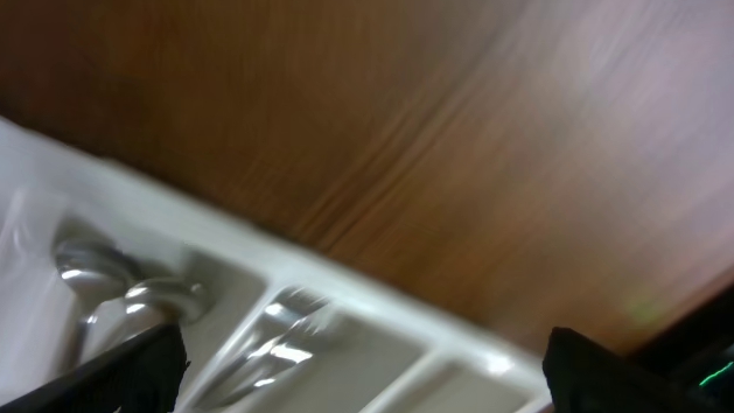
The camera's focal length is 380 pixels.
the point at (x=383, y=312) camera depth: 0.191 m
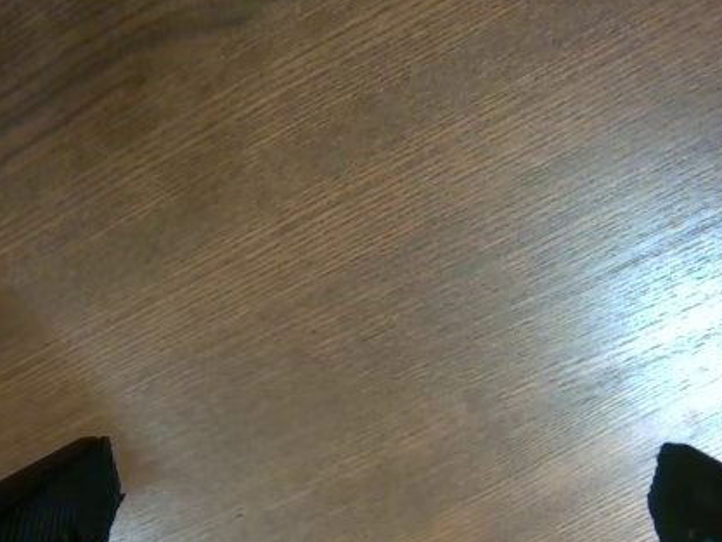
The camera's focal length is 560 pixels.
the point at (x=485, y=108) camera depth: 0.209 m
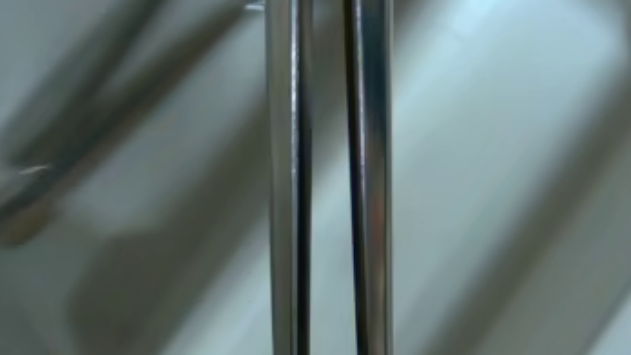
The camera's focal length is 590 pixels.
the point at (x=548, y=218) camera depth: 0.207 m
